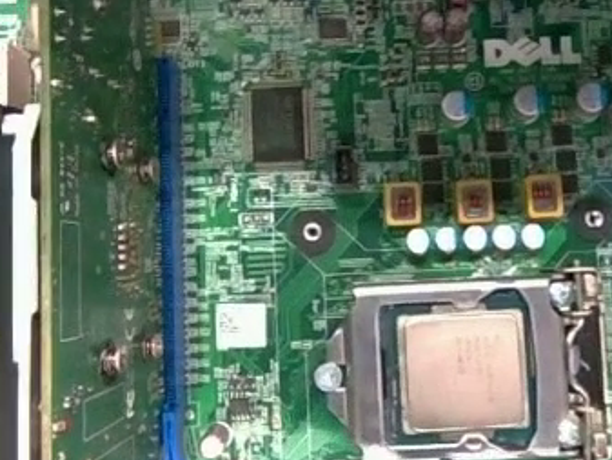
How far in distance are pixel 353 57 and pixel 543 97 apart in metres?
0.05

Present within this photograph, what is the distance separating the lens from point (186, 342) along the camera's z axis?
0.19 metres

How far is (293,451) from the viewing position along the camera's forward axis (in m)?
0.19

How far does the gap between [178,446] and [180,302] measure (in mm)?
35

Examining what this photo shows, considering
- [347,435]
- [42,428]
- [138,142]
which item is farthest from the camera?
[347,435]

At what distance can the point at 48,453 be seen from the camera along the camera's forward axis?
122mm

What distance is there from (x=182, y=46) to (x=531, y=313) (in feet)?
0.39

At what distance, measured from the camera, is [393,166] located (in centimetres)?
19.1

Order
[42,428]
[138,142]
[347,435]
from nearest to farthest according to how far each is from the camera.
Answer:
1. [42,428]
2. [138,142]
3. [347,435]

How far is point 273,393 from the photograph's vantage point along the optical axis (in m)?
0.19

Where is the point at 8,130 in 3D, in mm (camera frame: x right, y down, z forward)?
(-51, -17, 128)

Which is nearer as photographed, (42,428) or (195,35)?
(42,428)

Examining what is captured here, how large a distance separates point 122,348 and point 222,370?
0.04m

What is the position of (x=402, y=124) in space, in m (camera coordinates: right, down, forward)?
(0.026, -0.028, 0.192)

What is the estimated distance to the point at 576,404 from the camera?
0.18 metres

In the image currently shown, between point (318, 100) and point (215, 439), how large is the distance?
3.58 inches

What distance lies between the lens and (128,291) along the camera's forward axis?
0.16m

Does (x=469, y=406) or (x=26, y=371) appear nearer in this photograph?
(x=26, y=371)

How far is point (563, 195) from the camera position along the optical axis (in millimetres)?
186

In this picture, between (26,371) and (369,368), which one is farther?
(369,368)

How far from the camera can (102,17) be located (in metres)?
0.15

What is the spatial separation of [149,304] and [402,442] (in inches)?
2.82

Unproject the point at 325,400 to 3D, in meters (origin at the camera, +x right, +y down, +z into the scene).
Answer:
(0.006, 0.044, 0.190)
